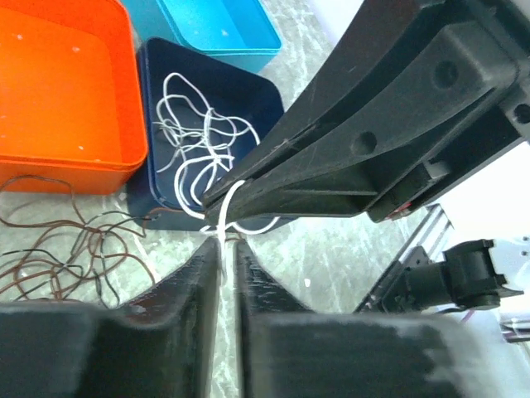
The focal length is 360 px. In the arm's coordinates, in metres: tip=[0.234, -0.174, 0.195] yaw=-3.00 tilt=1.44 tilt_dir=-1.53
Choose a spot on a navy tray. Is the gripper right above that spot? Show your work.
Navy tray: at (265, 99)
Spot straight below the gripper: (92, 316)
Gap right in the picture ≈ 0.144 m
Gap up in the picture ≈ 0.282 m
Picture right, in the arm's axes = (cos(yaw), sin(yaw)) = (cos(-3.00), sin(-3.00)) = (-0.990, -0.141)
Picture up, in the arm's axes = (-sin(yaw), cos(yaw)) = (0.141, -0.990)
Move = gap right × picture right + gap up × picture up = 0.144 × (-0.990, -0.141) + 0.282 × (0.141, -0.990) = (-0.103, -0.299) m
Goal = tip + move = (0.234, -0.174) + (-0.103, -0.299) = (0.131, -0.473) m
Length of the move = √((-0.103)² + (-0.299)²) = 0.316 m
Lined up (within 0.02 m)? 0.316 ≥ 0.02, so no
